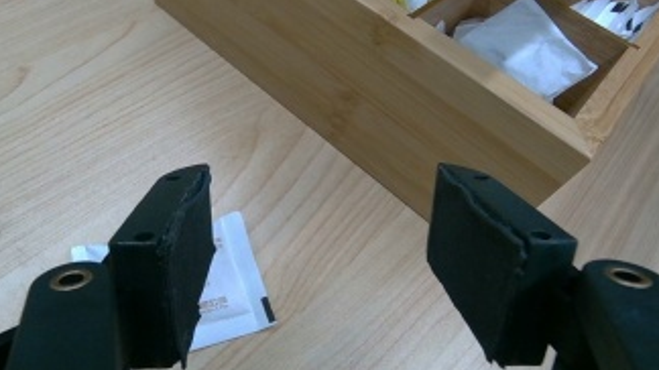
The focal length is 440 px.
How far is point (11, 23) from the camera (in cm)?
23.1
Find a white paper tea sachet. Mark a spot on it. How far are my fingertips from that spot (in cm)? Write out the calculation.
Where the fingertips would meet: pixel (332, 217), depth ≈ 11.2 cm
White paper tea sachet: pixel (519, 41), depth ≈ 17.3 cm
Ahead = object depth − fingertip depth = 17.3 − 11.2 = 6.1 cm
Right of the fingertips ≈ 7.9 cm
Down from the fingertips ≈ -6.8 cm
Straight-line distance = √(ahead² + right² + down²) = √(6.1² + 7.9² + (-6.8)²) = 12.1 cm
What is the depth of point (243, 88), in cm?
23.4
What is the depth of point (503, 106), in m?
0.15
